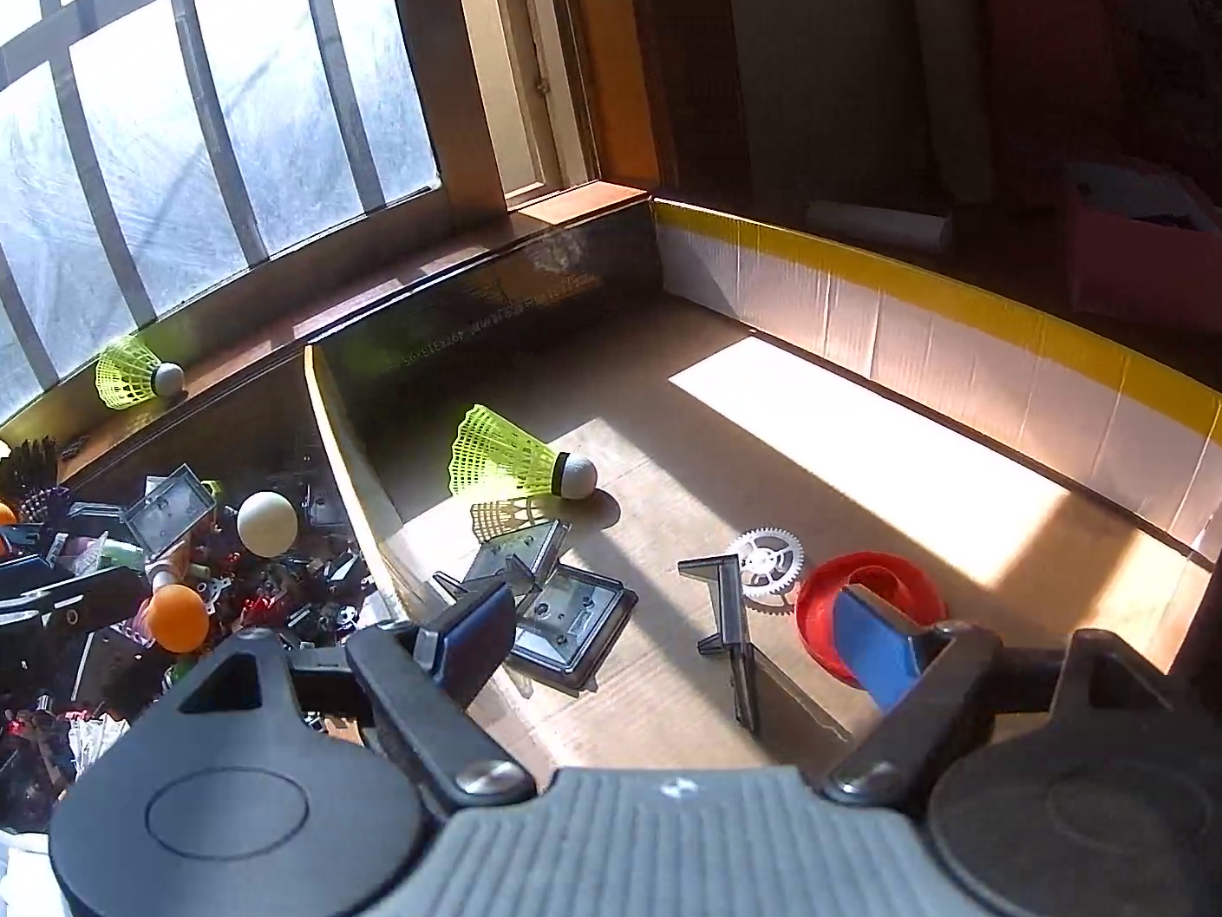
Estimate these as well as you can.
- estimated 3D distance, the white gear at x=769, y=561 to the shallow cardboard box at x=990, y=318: 7 inches
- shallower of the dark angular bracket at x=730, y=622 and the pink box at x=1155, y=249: the dark angular bracket
